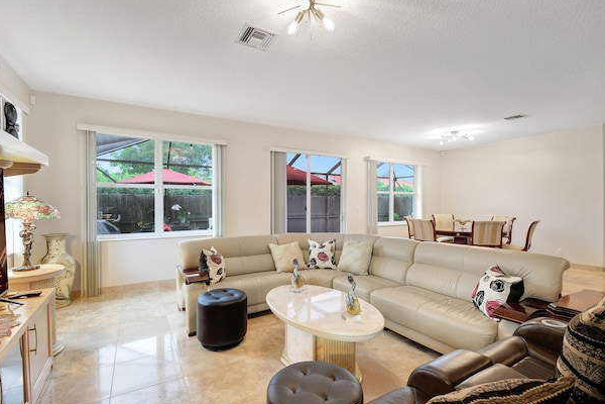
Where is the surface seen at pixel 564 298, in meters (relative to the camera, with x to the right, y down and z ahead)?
(2.03, 0.75, 2.19)

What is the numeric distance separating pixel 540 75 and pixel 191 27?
12.3 ft

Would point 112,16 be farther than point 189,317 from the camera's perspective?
No

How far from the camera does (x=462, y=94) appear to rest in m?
3.84

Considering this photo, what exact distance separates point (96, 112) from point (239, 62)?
2592mm

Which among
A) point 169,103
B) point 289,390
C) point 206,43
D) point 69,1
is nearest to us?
point 289,390

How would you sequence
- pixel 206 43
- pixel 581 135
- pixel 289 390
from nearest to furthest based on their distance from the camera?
pixel 289 390
pixel 206 43
pixel 581 135

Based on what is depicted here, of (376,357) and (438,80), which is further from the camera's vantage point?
(438,80)

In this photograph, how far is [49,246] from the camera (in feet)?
11.9

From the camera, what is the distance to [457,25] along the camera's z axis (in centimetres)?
234

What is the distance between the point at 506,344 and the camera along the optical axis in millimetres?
1620

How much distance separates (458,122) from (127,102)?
18.3ft

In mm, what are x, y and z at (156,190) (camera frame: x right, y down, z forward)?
(-2372, -188, 4598)

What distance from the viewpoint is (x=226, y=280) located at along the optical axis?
10.9 feet

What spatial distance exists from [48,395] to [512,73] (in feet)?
16.9

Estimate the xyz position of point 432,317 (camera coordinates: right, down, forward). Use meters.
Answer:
(1.11, 0.99, 2.42)

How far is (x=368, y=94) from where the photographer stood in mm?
3910

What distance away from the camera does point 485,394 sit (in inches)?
26.0

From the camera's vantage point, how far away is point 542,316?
6.74ft

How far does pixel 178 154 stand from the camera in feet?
15.7

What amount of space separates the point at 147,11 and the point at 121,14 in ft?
0.74

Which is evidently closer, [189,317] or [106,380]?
[106,380]

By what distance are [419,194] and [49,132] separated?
7847mm
